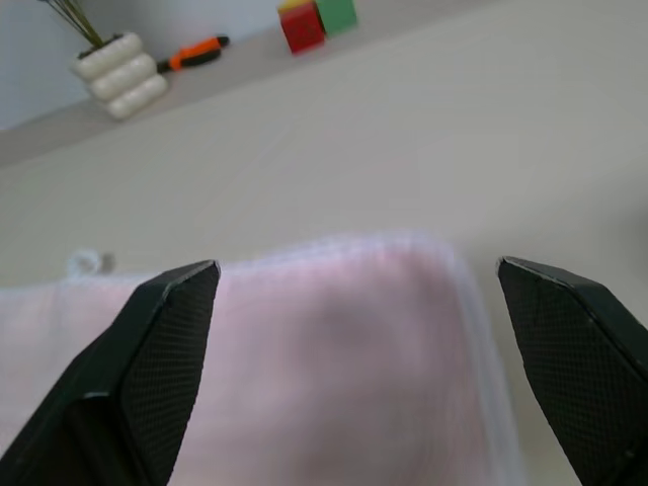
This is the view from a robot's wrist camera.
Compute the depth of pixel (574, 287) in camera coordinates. 73 millimeters from the camera.
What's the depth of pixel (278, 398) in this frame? About 158 millimeters from the camera.
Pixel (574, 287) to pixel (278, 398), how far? 119 millimeters
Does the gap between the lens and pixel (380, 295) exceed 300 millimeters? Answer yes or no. no
